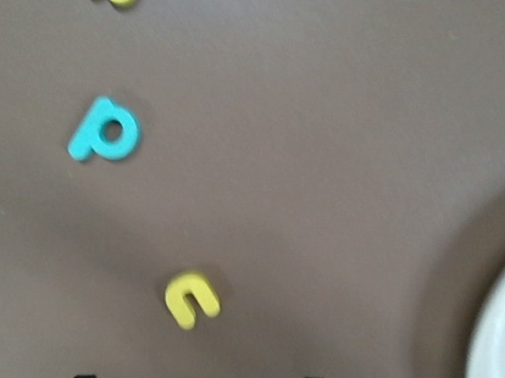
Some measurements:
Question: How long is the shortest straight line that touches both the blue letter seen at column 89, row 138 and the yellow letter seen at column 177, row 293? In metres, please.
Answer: 0.063

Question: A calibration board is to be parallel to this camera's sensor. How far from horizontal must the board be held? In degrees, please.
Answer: 9

